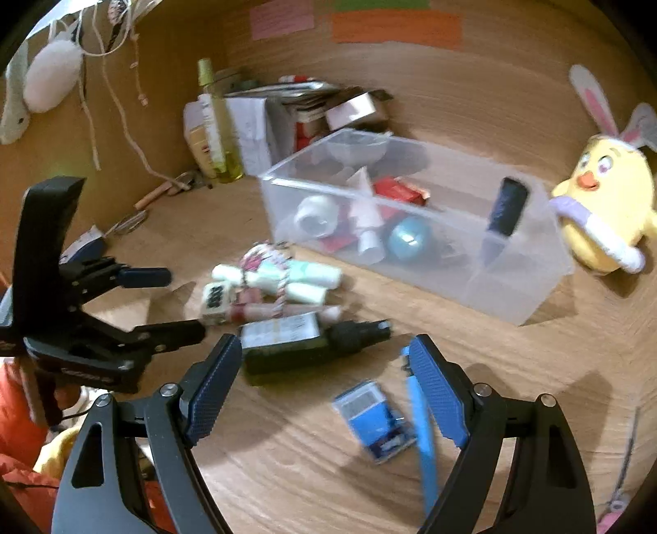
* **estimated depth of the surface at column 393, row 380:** 15.4cm
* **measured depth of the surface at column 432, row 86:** 27.9cm
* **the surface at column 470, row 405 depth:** 6.3cm
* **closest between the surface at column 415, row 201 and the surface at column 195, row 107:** the surface at column 415, row 201
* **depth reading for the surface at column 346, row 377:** 15.9cm
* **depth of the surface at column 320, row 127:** 34.3cm
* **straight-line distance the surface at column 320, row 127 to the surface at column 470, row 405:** 38.8cm
